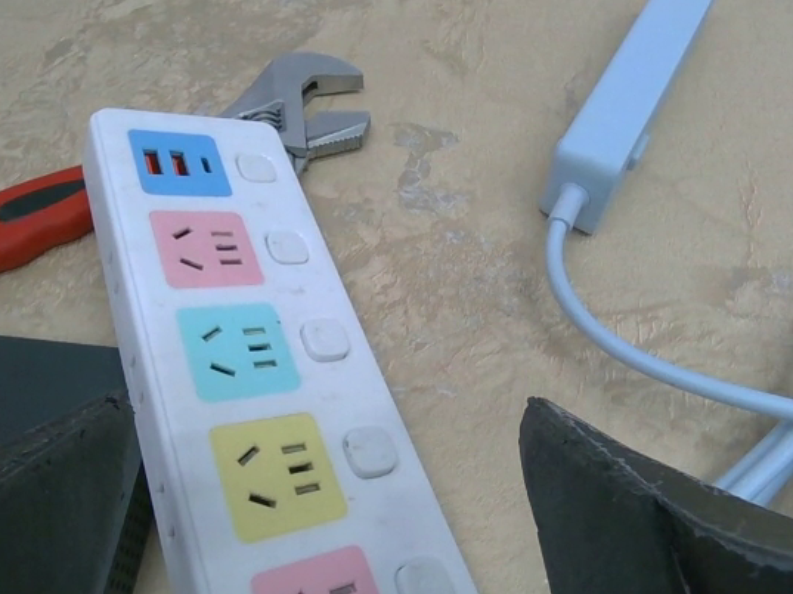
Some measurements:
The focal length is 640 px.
(1) Tell me the along-axis distance from the gripper's tips to the pale blue power strip at (604, 142). No need to be exact. Tell me briefly.
Solution: 0.13 m ahead.
(2) Lateral offset, tool tip to the pale blue power strip at (604, 142)? No need to be exact. Tell me briefly.
Solution: 0.11 m to the right, approximately.
